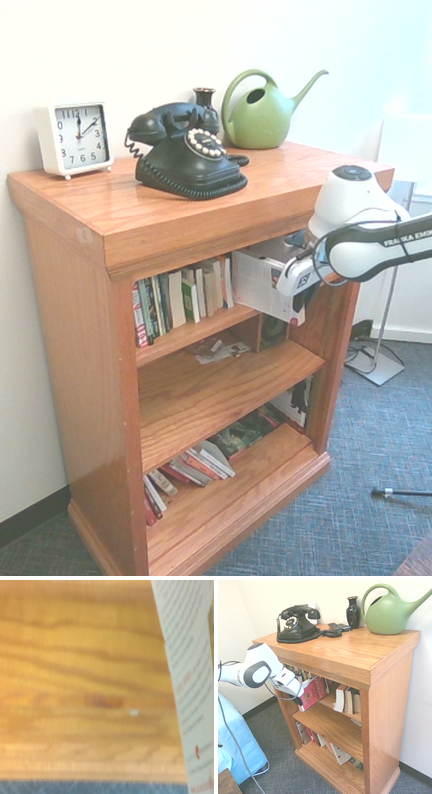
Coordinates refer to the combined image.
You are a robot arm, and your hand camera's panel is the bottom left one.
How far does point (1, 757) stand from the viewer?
0.907 m

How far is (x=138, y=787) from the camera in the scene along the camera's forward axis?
996mm

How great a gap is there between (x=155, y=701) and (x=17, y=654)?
18.8 centimetres

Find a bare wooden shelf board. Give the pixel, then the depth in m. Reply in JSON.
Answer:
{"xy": [37, 647], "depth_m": 0.557}

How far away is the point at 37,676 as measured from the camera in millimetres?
547

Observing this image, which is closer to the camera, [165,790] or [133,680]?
[133,680]

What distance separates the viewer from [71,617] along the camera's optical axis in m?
0.567

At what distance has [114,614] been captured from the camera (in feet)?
1.861

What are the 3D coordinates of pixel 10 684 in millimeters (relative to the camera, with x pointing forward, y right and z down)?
(544, -120, -3)

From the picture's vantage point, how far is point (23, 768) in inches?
35.70

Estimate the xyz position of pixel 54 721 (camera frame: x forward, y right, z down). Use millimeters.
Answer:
(912, -111, 72)

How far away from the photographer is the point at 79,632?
1.844ft

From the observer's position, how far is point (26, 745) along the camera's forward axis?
2.983 feet

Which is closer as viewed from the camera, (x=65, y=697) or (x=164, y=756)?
(x=65, y=697)

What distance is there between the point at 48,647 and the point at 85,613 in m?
0.068

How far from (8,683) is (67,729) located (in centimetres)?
38.1

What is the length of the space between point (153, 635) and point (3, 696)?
0.208 metres

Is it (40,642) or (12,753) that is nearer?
(40,642)
